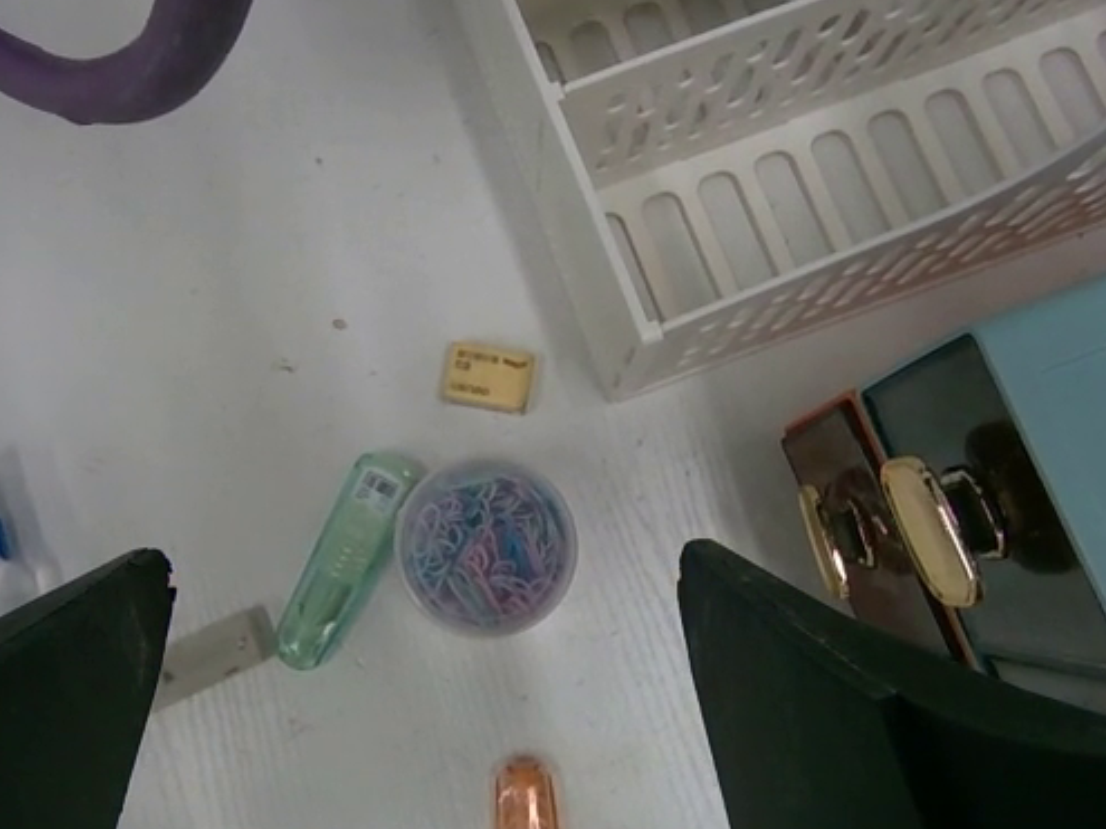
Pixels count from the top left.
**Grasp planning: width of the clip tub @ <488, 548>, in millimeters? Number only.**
58

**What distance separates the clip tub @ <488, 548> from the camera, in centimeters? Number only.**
29.1

